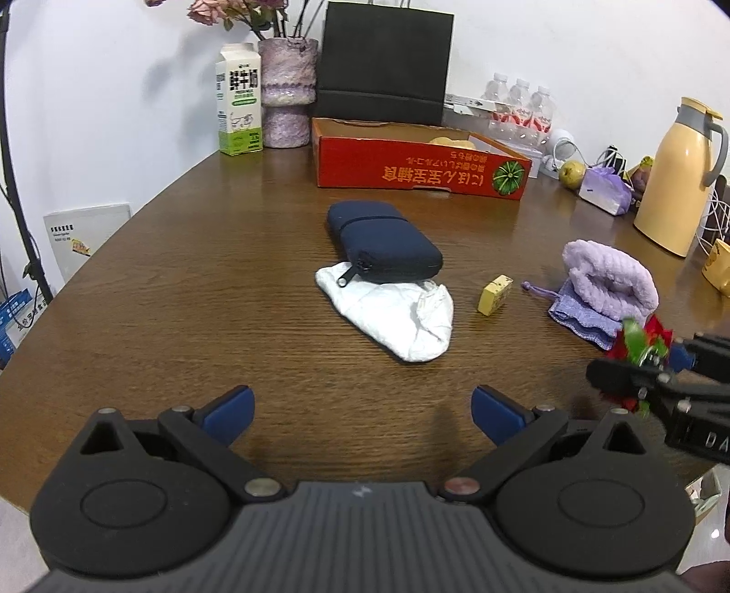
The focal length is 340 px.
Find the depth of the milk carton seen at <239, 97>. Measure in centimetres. Estimated at 52.7 centimetres.
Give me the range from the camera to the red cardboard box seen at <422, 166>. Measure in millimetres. 436 millimetres or so.
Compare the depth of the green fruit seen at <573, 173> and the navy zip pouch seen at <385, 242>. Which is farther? That would be the green fruit.
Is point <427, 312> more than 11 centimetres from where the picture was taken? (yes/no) Yes.
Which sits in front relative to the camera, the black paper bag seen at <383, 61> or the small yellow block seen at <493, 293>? Pretty sure it's the small yellow block.
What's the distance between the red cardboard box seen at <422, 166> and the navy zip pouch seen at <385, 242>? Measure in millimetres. Just about 240 millimetres.
